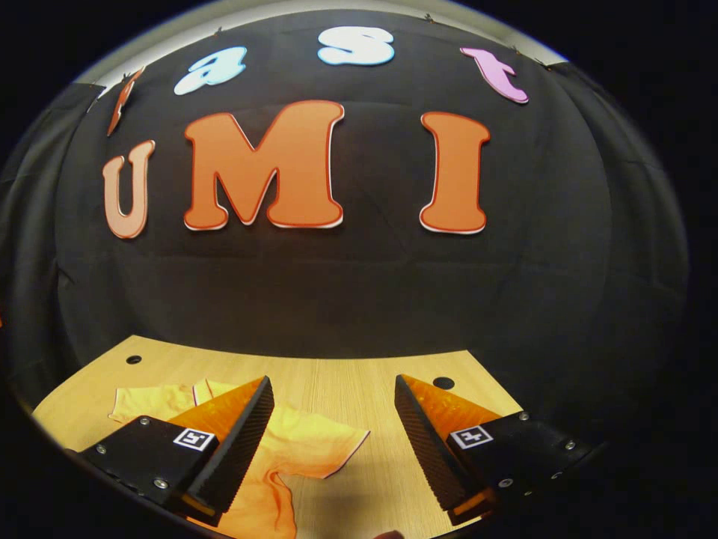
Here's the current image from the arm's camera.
less depth (the spot at pixel (512, 332) vs the spot at pixel (345, 431)): The spot at pixel (345, 431).
depth to the spot at pixel (385, 167): 16.9 inches.
the spot at pixel (241, 150) distance to camera: 15.4 inches.
the spot at pixel (394, 120) camera depth: 15.8 inches.
distance the spot at pixel (512, 332) to the spot at pixel (158, 409): 35.7 inches.
